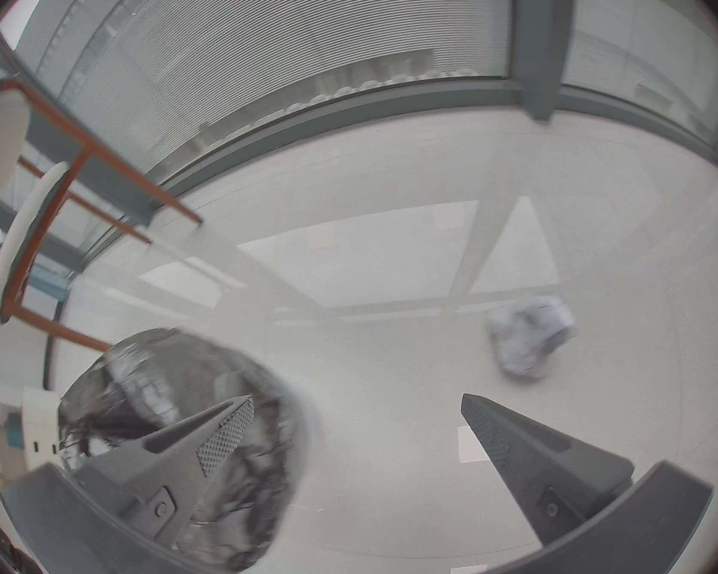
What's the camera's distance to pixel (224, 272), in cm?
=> It's roughly 45.2 centimetres from the lens.
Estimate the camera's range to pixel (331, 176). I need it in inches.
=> I'd say 18.1 inches.
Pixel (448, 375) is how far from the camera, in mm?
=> Somewhere near 274 millimetres.
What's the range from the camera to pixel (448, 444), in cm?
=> Looks like 23.8 centimetres.
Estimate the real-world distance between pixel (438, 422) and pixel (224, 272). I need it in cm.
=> Somewhere around 50.6 centimetres.
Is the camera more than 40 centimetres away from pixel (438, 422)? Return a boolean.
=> False
